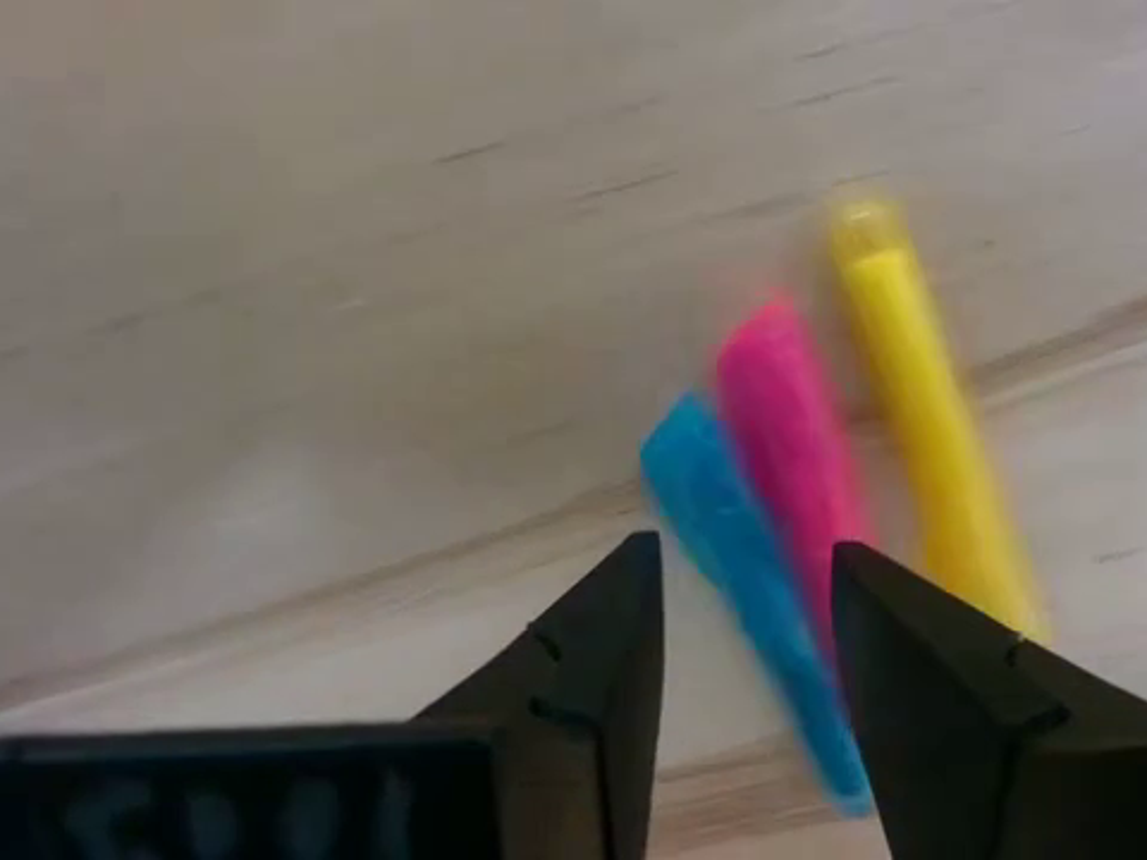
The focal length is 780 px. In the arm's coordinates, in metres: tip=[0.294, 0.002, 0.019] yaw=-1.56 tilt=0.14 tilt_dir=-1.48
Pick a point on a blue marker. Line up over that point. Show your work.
Blue marker: at (691, 469)
Spot straight below the gripper: (738, 531)
Gap right in the picture ≈ -0.008 m
Gap up in the picture ≈ 0.010 m
Picture right, in the arm's axes = (cos(yaw), sin(yaw)) = (cos(-1.56), sin(-1.56)) = (0.011, -1.000)
Picture up, in the arm's axes = (-sin(yaw), cos(yaw)) = (1.000, 0.011)
Move = gap right × picture right + gap up × picture up = -0.008 × (0.011, -1.000) + 0.010 × (1.000, 0.011) = (0.010, 0.008) m
Goal = tip + move = (0.294, 0.002) + (0.010, 0.008) = (0.304, 0.010) m
Distance to move = √(0.010² + 0.008²) = 0.013 m
Lined up before moving (within 0.02 m)? 0.013 < 0.02, so yes
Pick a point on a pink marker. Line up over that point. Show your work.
Pink marker: at (770, 383)
Spot straight below the gripper: (738, 531)
Gap right in the picture ≈ 0.003 m
Gap up in the picture ≈ 0.024 m
Picture right, in the arm's axes = (cos(yaw), sin(yaw)) = (cos(-1.56), sin(-1.56)) = (0.011, -1.000)
Picture up, in the arm's axes = (-sin(yaw), cos(yaw)) = (1.000, 0.011)
Move = gap right × picture right + gap up × picture up = 0.003 × (0.011, -1.000) + 0.024 × (1.000, 0.011) = (0.024, -0.003) m
Goal = tip + move = (0.294, 0.002) + (0.024, -0.003) = (0.318, -0.001) m
Distance to move = √(0.024² + (-0.003)²) = 0.024 m
Lined up before moving (within 0.02 m)? 0.024 ≥ 0.02, so no
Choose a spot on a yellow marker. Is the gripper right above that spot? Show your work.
Yellow marker: at (973, 553)
Spot straight below the gripper: (738, 531)
Gap right in the picture ≈ 0.037 m
Gap up in the picture ≈ -0.004 m
Picture right, in the arm's axes = (cos(yaw), sin(yaw)) = (cos(-1.56), sin(-1.56)) = (0.011, -1.000)
Picture up, in the arm's axes = (-sin(yaw), cos(yaw)) = (1.000, 0.011)
Move = gap right × picture right + gap up × picture up = 0.037 × (0.011, -1.000) + (-0.004) × (1.000, 0.011) = (-0.004, -0.037) m
Goal = tip + move = (0.294, 0.002) + (-0.004, -0.037) = (0.290, -0.035) m
Distance to move = √((-0.004)² + (-0.037)²) = 0.037 m
Lined up (within 0.02 m)? 0.037 ≥ 0.02, so no
